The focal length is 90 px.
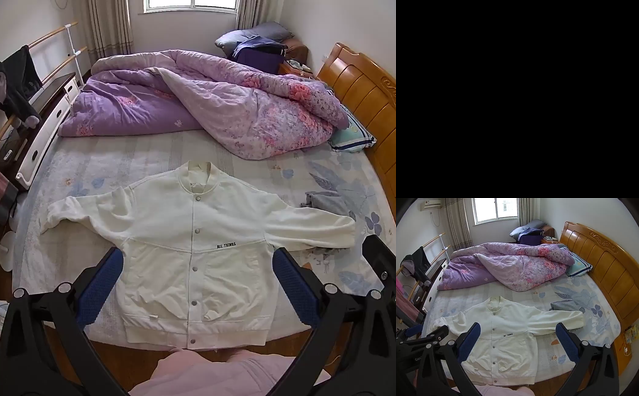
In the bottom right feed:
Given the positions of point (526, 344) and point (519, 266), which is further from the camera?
point (519, 266)

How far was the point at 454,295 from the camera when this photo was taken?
842mm

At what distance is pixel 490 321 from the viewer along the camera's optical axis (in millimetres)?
659

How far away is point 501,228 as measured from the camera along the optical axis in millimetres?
2434

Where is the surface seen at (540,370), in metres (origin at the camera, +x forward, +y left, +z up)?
(0.440, -0.145, -0.454)

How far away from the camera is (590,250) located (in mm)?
847

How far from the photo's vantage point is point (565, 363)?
1.471 ft

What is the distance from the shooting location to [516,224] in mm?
2417

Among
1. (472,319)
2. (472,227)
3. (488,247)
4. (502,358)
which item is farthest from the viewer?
(472,227)

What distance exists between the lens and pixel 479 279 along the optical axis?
89.4 centimetres

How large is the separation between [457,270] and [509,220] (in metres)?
2.545

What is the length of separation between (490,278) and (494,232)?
8.390 ft

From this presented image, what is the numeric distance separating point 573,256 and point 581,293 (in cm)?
60.1

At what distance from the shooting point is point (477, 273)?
0.916m

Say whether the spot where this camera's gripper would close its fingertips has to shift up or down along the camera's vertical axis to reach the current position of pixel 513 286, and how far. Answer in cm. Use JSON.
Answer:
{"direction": "up", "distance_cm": 13.7}

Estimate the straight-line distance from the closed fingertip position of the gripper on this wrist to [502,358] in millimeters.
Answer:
507

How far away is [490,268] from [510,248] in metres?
0.426

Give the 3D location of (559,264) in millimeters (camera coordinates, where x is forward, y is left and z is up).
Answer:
(880, -441, 346)

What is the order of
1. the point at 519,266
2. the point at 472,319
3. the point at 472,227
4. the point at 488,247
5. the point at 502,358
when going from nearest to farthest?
the point at 502,358 < the point at 472,319 < the point at 519,266 < the point at 488,247 < the point at 472,227

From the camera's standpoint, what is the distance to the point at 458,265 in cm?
102.3

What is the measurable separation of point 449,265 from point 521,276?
1053 mm

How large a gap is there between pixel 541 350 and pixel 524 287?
545 millimetres

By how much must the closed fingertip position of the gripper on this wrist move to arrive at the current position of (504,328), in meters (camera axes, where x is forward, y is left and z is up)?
(0.493, 0.089, -0.177)

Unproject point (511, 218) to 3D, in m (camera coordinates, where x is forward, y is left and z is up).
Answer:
(2.221, 0.203, 2.501)

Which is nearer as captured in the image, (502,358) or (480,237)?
(502,358)

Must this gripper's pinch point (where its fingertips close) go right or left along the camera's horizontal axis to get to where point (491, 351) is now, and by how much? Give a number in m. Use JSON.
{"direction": "left", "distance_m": 0.171}

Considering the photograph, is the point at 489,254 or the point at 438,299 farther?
the point at 489,254
